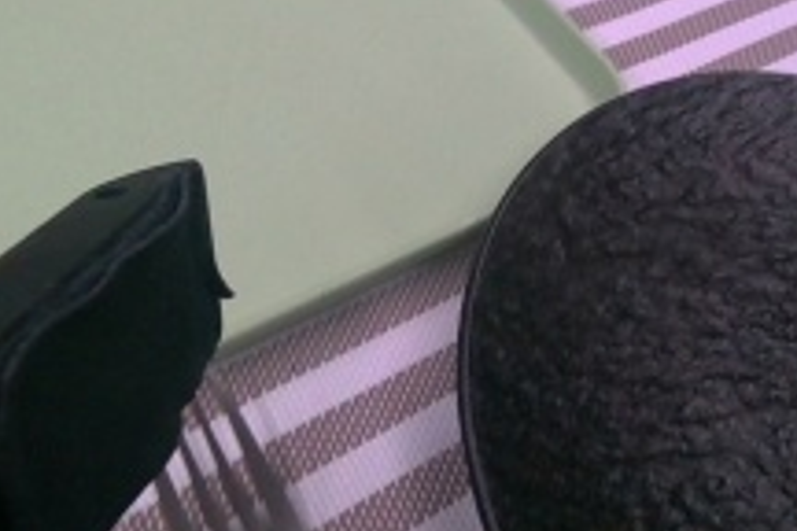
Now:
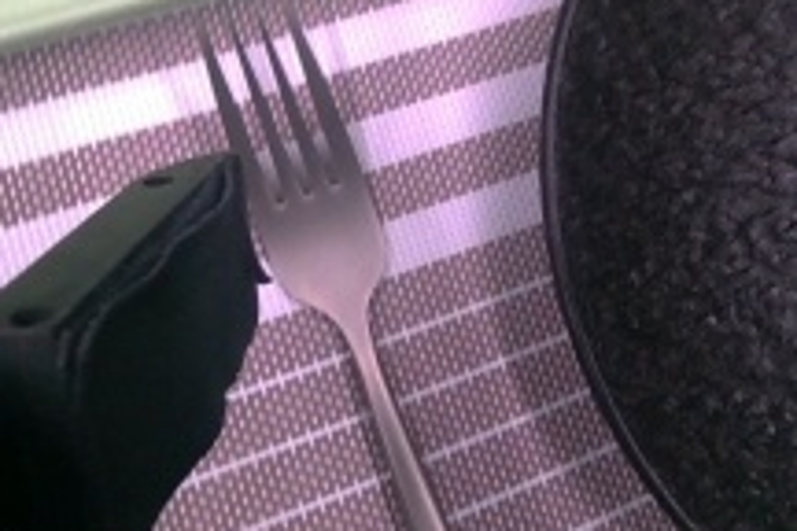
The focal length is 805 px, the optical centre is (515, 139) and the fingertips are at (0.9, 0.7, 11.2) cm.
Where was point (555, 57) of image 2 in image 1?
[462, 373]
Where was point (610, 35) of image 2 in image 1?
[506, 345]
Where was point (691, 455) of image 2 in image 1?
out of view
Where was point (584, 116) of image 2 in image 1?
[499, 419]
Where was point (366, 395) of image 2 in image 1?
out of view
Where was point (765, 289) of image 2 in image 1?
out of view
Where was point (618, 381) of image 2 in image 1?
out of view
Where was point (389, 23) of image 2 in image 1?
[312, 386]
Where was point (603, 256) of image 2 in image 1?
out of view
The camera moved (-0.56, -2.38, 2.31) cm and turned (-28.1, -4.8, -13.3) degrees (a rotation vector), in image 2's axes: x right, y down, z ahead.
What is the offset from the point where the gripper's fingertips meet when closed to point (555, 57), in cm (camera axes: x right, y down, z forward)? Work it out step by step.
In image 1: (462, 373)
Lens distortion: small
With the camera's turn undone = (462, 373) rotated by (28.1, 4.8, 13.3) degrees = (525, -38)
Parallax in y = -38 − 57 = -95 px
Pixels from centre = -38 − 139 = -177 px
Depth = (focal length × move down − pixels from centre × move ahead) / parallax = (805 × (-2.38) − (-177) × 2.31) / (-95) = (-1915.9 − (-408.87)) / (-95) = -1507.03 / (-95) = 15.9 cm
Right of the camera = (x − centre x) × depth / focal length = (555 − 515) × 15.9 / 805 = 0.8 cm
Down from the camera = (y − centre y) × depth / focal length = (57 − 139) × 15.9 / 805 = -1.6 cm
Offset = (right, down, depth) − fingertips = (0.8, -1.6, 15.9) − (0.9, 0.7, 11.2) = (-0.1, -2.3, 4.7) cm
Between the fingers? no
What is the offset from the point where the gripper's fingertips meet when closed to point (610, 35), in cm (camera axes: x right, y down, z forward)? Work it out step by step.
In image 1: (506, 345)
Lens distortion: small
With the camera's turn undone = (506, 345) rotated by (28.1, 4.8, 13.3) degrees = (574, -54)
Parallax in y = -54 − 35 = -89 px
Pixels from centre = -54 − 139 = -193 px
Depth = (focal length × move down − pixels from centre × move ahead) / parallax = (805 × (-2.38) − (-193) × 2.31) / (-89) = (-1915.9 − (-445.83)) / (-89) = -1470.07 / (-89) = 16.5 cm
Right of the camera = (x − centre x) × depth / focal length = (610 − 515) × 16.5 / 805 = 1.9 cm
Down from the camera = (y − centre y) × depth / focal length = (35 − 139) × 16.5 / 805 = -2.1 cm
Offset = (right, down, depth) − fingertips = (1.9, -2.1, 16.5) − (0.9, 0.7, 11.2) = (1.0, -2.8, 5.3) cm
Between the fingers? no
